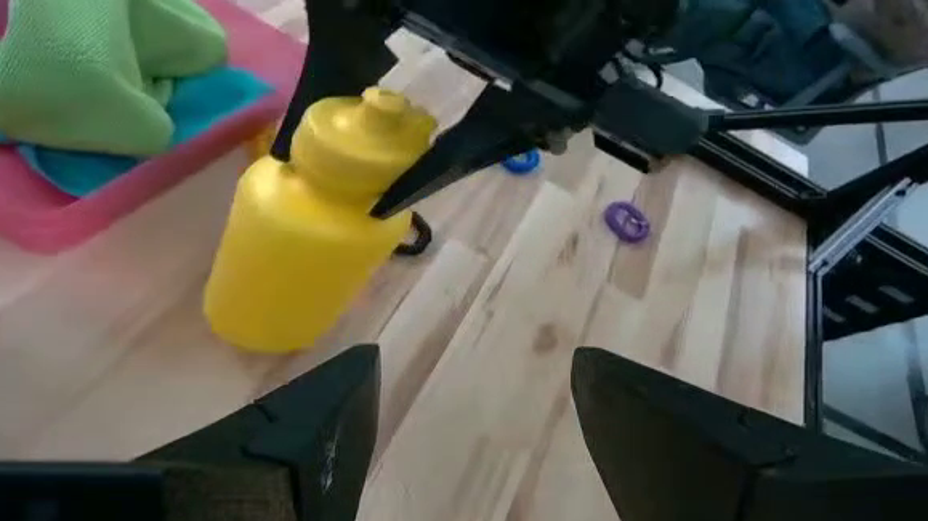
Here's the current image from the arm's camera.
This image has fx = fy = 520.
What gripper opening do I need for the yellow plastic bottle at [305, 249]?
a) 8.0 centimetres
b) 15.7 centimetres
a) 8.0 centimetres
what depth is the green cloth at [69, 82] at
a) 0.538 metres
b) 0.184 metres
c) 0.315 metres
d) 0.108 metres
c) 0.315 metres
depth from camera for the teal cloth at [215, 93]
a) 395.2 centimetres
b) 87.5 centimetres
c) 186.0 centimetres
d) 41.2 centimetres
d) 41.2 centimetres
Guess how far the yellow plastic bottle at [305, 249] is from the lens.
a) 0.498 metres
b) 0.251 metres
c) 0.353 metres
b) 0.251 metres
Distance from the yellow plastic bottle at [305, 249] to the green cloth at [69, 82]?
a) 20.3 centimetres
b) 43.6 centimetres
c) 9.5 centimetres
a) 20.3 centimetres
